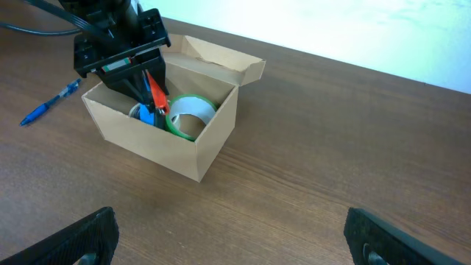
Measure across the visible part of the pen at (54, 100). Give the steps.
True span ≈ 13.7 cm
Edges: (21, 125), (80, 81)
Span in the image = sqrt((80 - 21)^2 + (125 - 81)^2) = 74 px
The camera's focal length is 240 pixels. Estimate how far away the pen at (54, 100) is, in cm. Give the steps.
Depth = focal length * true span / span in the image = 240 * 13.7 / 74 = 44.4 cm
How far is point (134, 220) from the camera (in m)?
0.335
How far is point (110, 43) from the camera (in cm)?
24.1
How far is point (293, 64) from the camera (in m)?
0.608
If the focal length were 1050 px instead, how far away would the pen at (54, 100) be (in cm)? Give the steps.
Depth = focal length * true span / span in the image = 1050 * 13.7 / 74 = 194.4 cm
